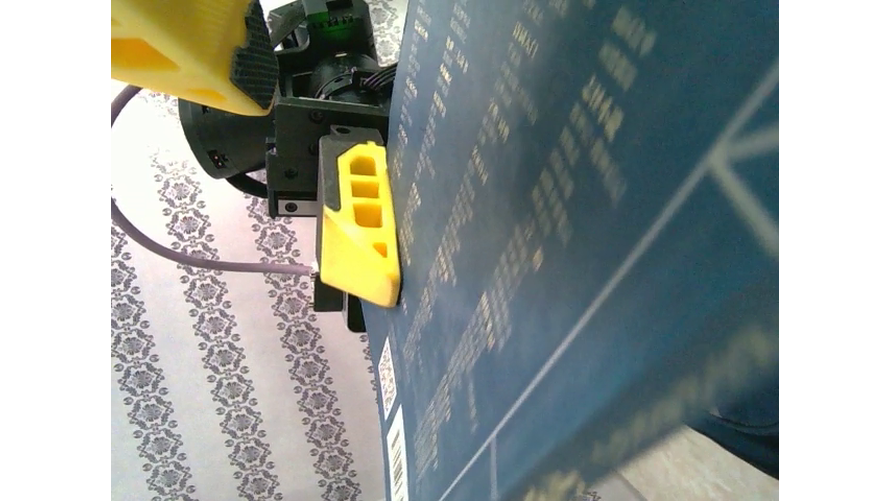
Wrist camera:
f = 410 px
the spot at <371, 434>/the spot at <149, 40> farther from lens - The spot at <371, 434>
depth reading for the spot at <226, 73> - 2.9 in
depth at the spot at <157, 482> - 27.4 in
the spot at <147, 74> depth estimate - 2.8 in
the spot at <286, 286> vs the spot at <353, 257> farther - The spot at <286, 286>
